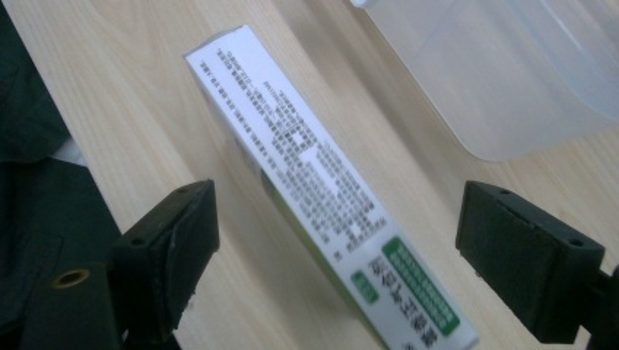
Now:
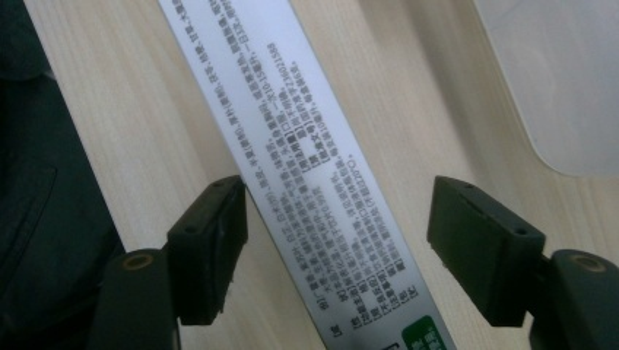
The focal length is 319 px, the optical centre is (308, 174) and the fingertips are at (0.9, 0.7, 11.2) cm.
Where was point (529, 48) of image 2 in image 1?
[440, 75]
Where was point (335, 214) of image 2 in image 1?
[322, 177]
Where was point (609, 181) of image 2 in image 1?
[525, 162]
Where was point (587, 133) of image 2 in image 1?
[495, 126]
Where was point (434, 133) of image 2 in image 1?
[386, 146]
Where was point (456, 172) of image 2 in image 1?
[410, 174]
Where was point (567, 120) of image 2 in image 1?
[479, 120]
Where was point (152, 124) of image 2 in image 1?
[162, 173]
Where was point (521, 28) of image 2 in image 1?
[431, 62]
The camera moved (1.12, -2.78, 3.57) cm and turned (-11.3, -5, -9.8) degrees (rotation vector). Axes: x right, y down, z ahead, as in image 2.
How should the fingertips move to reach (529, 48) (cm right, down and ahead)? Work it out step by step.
Same point in image 1: (440, 75)
Lens distortion: small
Corrected for the turn = (440, 75) rotated by (11.3, 5, 9.8) degrees = (509, 25)
Parallax in y = 25 - 48 = -23 px
Pixels from centre = 25 - 174 = -149 px
Depth = (focal length * move down - pixels from centre * move ahead) / parallax = (319 * (-2.78) - (-149) * 3.57) / (-23) = (-886.82 - (-531.93)) / (-23) = -354.89 / (-23) = 15.4 cm
Right of the camera: about 10.8 cm
Down from the camera: about -6.2 cm
From the fingertips = (right, down, depth) - fingertips = (10.8, -6.2, 15.4) - (0.9, 0.7, 11.2) = (9.9, -6.9, 4.2) cm
Would the fingertips close on that exact spot? no
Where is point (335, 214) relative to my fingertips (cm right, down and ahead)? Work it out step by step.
Same point in image 1: (322, 177)
Lens distortion: small
Corrected for the turn = (322, 177) rotated by (11.3, 5, 9.8) degrees = (355, 118)
Parallax in y = 118 - 214 = -96 px
Pixels from centre = 118 - 174 = -56 px
Depth = (focal length * move down - pixels from centre * move ahead) / parallax = (319 * (-2.78) - (-56) * 3.57) / (-96) = (-886.82 - (-199.92)) / (-96) = -686.9 / (-96) = 7.2 cm
Right of the camera = (x - centre x) * depth / focal length = (335 - 308) * 7.2 / 319 = 0.6 cm
Down from the camera = (y - centre y) * depth / focal length = (214 - 174) * 7.2 / 319 = 0.9 cm
From the fingertips = (right, down, depth) - fingertips = (0.6, 0.9, 7.2) - (0.9, 0.7, 11.2) = (-0.3, 0.2, -4.0) cm
Would the fingertips close on that exact spot? maybe
